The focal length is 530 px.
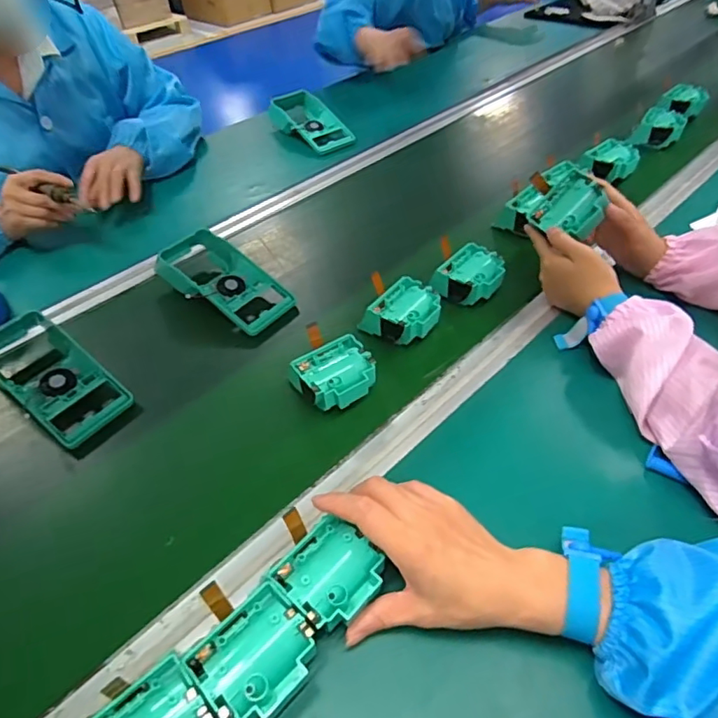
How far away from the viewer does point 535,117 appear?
178.8 centimetres

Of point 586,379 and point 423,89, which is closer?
point 586,379

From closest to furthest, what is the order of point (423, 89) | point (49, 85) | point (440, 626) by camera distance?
1. point (440, 626)
2. point (49, 85)
3. point (423, 89)

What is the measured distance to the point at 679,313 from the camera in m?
0.51

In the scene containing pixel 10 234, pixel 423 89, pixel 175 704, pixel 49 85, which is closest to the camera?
pixel 175 704

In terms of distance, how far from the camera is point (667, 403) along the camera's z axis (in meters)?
0.48

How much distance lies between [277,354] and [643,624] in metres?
0.43

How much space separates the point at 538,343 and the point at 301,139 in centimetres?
64.7

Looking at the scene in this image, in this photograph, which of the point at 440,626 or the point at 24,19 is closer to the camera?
the point at 440,626

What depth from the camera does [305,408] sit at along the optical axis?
0.56 m

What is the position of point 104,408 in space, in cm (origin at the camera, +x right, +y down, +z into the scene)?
(-26.6, 5.2, 55.8)

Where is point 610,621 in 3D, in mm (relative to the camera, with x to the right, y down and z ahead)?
(163, 171, 346)

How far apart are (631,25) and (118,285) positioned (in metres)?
1.52

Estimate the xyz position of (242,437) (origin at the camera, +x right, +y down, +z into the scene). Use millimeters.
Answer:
(-118, 80, 540)

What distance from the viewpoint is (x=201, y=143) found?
3.412ft

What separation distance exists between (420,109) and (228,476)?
1.08 metres

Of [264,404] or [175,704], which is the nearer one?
[175,704]

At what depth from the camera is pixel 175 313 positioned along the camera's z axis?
0.67 m

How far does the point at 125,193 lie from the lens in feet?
2.64

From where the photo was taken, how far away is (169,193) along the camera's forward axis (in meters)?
0.88

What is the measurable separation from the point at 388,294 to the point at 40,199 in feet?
1.64

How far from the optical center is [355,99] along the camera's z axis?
3.835ft

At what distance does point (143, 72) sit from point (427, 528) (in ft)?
3.16
